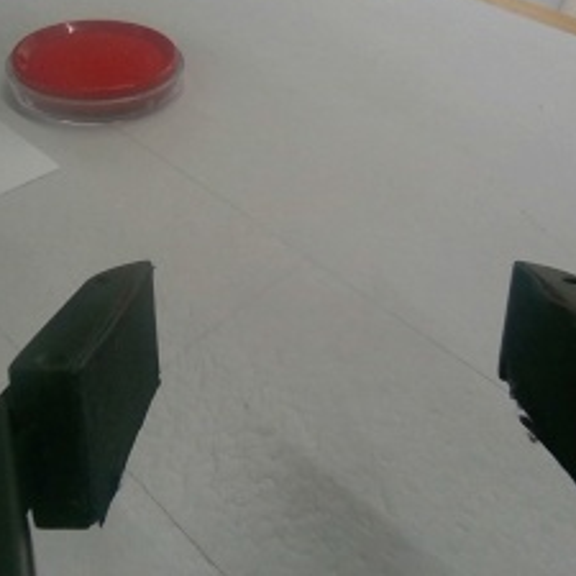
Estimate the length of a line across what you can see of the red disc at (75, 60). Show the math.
True size ~ 7.4 cm
Edge pixels: (11, 60), (177, 60)
Size in pixels = 177 - 11 = 166 px
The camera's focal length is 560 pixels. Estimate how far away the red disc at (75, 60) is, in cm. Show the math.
Depth = focal length * true size / size in pixels = 560 * 7.4 / 166 = 25.0 cm
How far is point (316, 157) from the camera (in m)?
0.241
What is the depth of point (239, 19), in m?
0.338
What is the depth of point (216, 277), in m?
0.187
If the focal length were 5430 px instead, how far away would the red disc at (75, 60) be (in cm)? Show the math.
Depth = focal length * true size / size in pixels = 5430 * 7.4 / 166 = 242.1 cm
